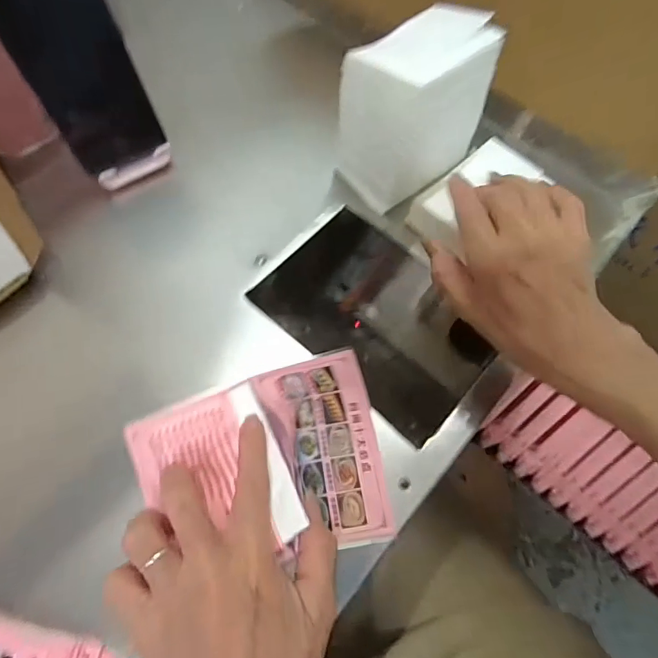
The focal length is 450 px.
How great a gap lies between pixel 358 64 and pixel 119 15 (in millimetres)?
416

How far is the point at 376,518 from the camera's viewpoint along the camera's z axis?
11.52 inches

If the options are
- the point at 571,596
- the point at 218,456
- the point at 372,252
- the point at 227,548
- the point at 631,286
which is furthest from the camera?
the point at 571,596

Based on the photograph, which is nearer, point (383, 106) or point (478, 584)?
point (383, 106)

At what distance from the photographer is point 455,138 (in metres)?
0.37

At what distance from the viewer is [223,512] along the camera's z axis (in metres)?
0.28

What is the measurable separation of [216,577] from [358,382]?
138mm

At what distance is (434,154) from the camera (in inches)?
14.25

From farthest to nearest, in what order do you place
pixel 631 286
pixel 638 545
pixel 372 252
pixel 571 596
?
pixel 571 596 → pixel 631 286 → pixel 372 252 → pixel 638 545

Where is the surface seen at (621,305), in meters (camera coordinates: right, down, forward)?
(0.406, -0.035, 0.644)

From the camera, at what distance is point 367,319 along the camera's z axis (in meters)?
0.53

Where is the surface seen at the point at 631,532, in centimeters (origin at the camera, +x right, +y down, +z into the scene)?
(23.9, 16.0, 38.0)

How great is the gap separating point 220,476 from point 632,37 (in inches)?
16.98

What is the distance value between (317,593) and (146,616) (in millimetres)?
88

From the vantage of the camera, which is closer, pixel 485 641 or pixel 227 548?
pixel 227 548

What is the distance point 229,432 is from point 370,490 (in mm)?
98

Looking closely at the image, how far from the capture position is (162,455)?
299 mm

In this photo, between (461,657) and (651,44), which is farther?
(461,657)

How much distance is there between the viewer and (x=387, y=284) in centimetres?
52.6

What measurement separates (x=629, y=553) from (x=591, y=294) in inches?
9.72

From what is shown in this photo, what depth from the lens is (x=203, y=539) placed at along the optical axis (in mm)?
243

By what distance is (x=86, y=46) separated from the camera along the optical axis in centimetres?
31.4

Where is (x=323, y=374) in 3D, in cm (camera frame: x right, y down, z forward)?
(-0.4, 3.0, 31.2)
